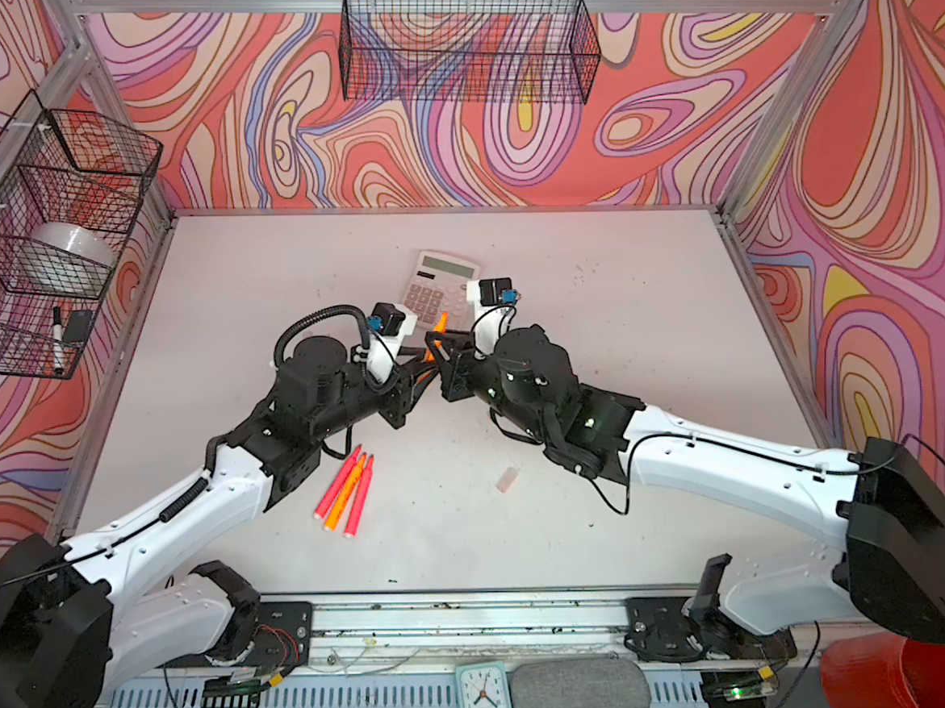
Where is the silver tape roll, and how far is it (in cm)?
(61, 259), 71.0 cm
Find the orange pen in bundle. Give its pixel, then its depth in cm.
(353, 474), 86.9 cm
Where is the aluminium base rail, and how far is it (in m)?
(397, 658), 0.735 m
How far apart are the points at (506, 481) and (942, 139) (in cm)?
73.9
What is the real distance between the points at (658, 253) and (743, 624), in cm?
70.7
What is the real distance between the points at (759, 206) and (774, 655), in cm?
79.8
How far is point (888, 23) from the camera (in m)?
0.862
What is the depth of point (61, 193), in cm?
78.8
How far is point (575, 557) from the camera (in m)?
0.811
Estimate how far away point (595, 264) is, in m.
1.154
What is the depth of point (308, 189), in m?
1.237
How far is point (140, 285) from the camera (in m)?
1.167
